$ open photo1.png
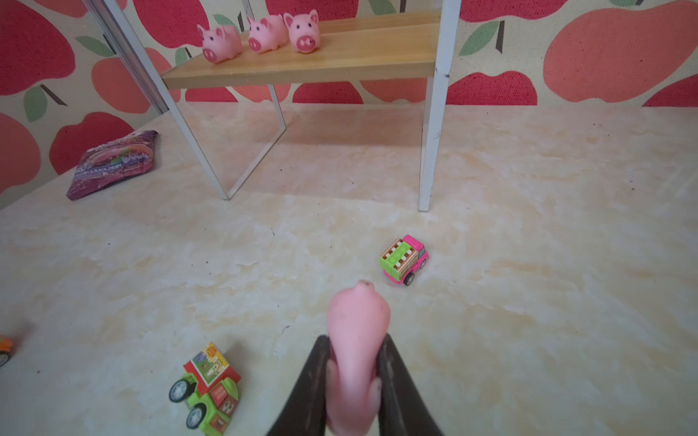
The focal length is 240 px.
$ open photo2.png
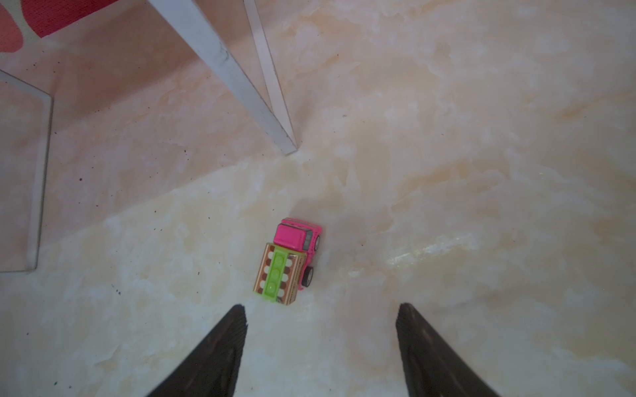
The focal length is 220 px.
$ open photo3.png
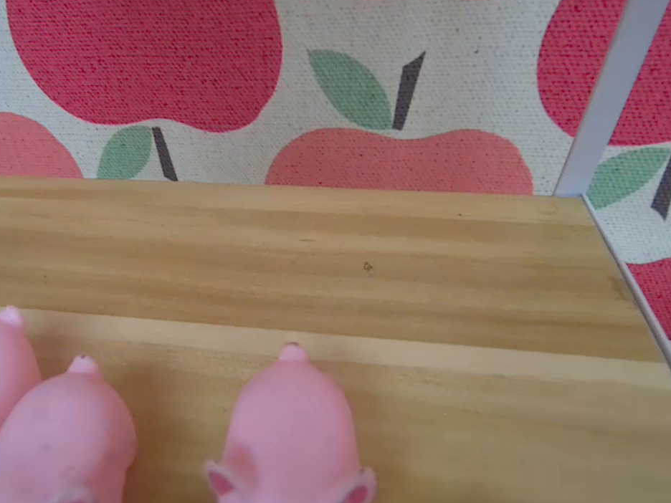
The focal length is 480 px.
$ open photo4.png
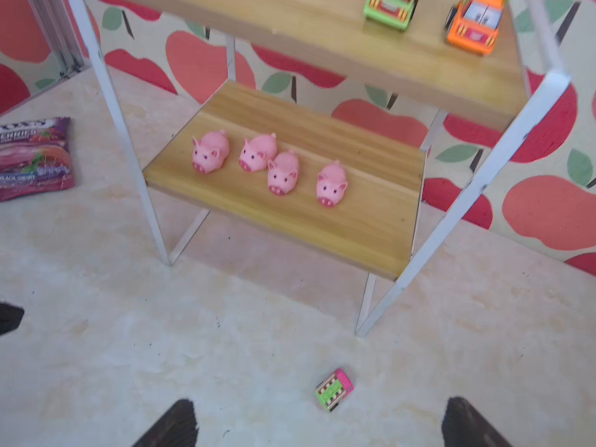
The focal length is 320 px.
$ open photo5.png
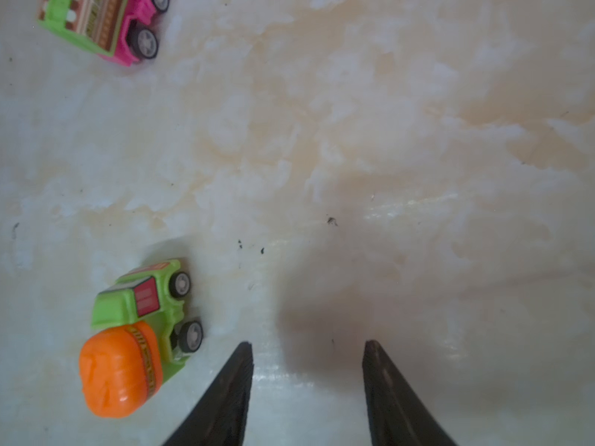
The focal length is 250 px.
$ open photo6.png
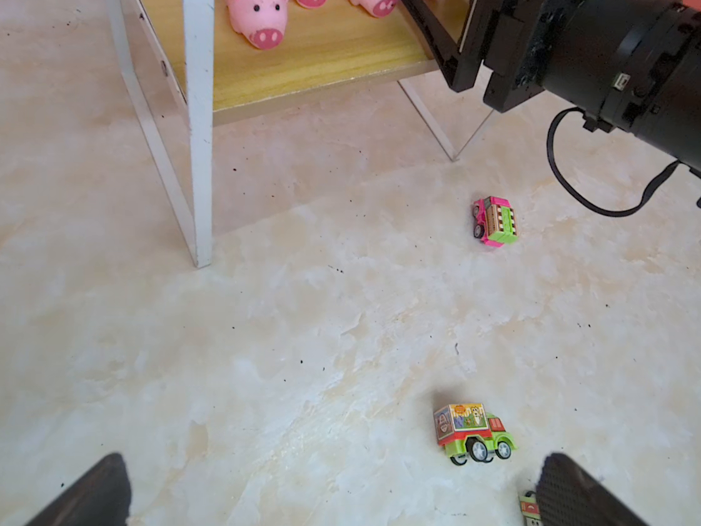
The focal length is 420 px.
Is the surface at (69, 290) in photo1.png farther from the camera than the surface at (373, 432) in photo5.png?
yes
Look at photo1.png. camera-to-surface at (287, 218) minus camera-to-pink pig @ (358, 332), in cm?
24.4 cm
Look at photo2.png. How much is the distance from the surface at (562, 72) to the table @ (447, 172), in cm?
10.6 cm
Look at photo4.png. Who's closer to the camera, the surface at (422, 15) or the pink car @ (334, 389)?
the surface at (422, 15)
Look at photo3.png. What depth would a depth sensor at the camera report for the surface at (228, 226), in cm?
18.7 cm
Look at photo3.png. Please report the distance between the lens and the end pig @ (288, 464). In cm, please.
9.1 cm
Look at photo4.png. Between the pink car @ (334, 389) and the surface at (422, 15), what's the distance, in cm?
34.9 cm
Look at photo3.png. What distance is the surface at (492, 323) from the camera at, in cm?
15.7 cm
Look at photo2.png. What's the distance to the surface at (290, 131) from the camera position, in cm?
19.2 cm
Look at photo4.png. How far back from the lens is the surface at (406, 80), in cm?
18.1 cm
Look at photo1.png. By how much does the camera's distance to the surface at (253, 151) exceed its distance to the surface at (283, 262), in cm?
18.0 cm
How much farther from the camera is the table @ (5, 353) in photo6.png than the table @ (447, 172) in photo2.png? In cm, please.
11.8 cm
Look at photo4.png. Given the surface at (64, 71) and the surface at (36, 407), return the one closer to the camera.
the surface at (36, 407)
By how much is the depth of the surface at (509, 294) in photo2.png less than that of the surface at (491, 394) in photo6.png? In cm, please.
22.8 cm
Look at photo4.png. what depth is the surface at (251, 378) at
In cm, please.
39.2 cm
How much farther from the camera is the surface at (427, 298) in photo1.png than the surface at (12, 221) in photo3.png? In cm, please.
4.4 cm
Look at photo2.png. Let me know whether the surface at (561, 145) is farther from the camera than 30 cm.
no
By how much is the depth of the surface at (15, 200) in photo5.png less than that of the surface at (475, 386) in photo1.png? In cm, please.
3.1 cm
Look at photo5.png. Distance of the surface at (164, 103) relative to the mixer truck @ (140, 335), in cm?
10.3 cm
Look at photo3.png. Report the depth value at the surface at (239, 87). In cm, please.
32.3 cm
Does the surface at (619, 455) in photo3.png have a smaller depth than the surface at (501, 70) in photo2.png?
yes
